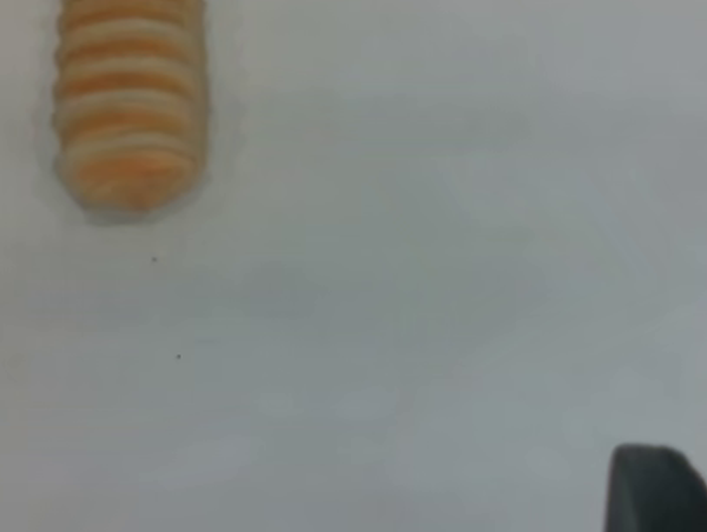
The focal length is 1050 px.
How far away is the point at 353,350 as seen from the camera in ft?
1.44

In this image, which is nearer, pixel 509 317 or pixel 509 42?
pixel 509 317

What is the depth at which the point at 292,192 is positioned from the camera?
469mm

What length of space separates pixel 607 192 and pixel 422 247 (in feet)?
0.29

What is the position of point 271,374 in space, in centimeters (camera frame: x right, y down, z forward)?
(-3.3, 4.4, 43.2)

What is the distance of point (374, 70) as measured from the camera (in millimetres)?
500

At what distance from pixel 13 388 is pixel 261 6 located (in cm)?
21.6

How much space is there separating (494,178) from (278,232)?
10.1 cm

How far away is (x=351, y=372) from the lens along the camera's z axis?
1.425 feet

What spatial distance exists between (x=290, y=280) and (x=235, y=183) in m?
0.05

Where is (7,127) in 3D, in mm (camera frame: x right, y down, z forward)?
(-154, -62, 474)

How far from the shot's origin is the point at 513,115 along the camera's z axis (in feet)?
1.62

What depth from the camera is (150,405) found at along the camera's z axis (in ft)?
1.39

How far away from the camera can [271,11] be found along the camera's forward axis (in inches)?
20.09

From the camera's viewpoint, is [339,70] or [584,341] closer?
[584,341]

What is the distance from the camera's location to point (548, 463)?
0.42 meters

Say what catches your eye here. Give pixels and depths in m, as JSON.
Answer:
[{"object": "bread", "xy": [131, 63], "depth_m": 0.442}]

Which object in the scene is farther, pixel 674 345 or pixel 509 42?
pixel 509 42
